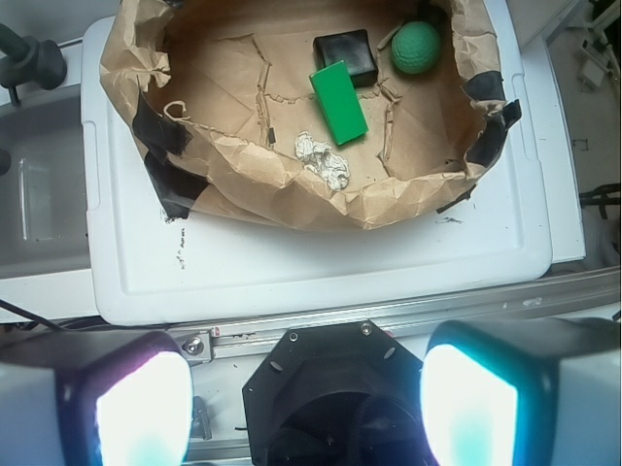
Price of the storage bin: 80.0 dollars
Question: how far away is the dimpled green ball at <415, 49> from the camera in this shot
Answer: About 253 millimetres.

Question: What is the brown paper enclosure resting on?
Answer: It is resting on a white plastic surface that looks like a lid.

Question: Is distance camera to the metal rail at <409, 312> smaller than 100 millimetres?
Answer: No.

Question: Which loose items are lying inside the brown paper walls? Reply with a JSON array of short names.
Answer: ["green ball", "green block", "black block", "crumpled whitish wad"]

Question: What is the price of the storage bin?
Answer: 80.0 dollars

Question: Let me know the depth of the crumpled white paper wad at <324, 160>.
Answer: About 264 millimetres.

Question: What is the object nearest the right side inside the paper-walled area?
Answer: It is a green ball with a dimpled surface.

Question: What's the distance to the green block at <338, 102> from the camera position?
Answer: About 261 millimetres.

